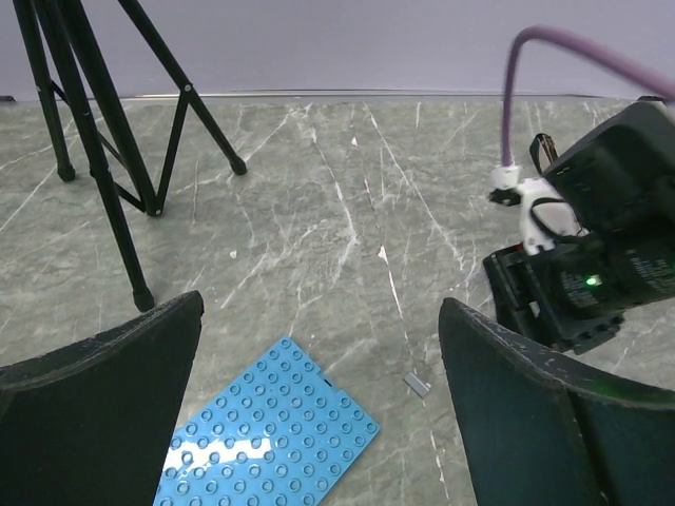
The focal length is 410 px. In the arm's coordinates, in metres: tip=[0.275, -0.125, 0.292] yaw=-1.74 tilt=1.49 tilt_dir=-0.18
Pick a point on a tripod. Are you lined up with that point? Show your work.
Tripod: pixel (61, 20)
Where the gripper would land if lowered straight down: (289, 444)
Gap right in the image ≈ -0.180 m
Gap up in the image ≈ 0.212 m
Image right, in the arm's axes = (cos(yaw), sin(yaw)) = (cos(-1.74), sin(-1.74)) = (-0.168, -0.986)
Image up, in the arm's axes = (-sin(yaw), cos(yaw)) = (0.986, -0.168)
Move = gap right × image right + gap up × image up = -0.180 × (-0.168, -0.986) + 0.212 × (0.986, -0.168) = (0.239, 0.142) m
New position = tip + move = (0.275, -0.125) + (0.239, 0.142) = (0.514, 0.017) m
Length of the move = √(0.239² + 0.142²) = 0.278 m
Lined up (within 0.02 m)? 0.278 ≥ 0.02, so no
